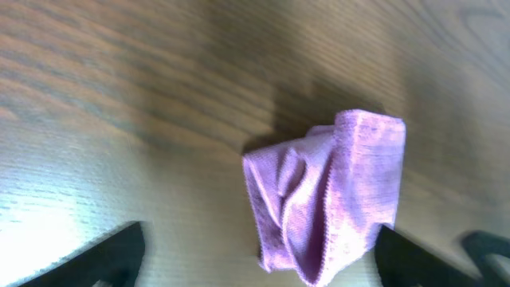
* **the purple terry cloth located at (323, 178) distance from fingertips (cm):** 10
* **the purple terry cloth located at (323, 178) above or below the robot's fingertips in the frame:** above
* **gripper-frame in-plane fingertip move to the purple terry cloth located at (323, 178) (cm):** right by 5 / down by 3
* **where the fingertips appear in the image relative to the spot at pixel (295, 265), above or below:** above
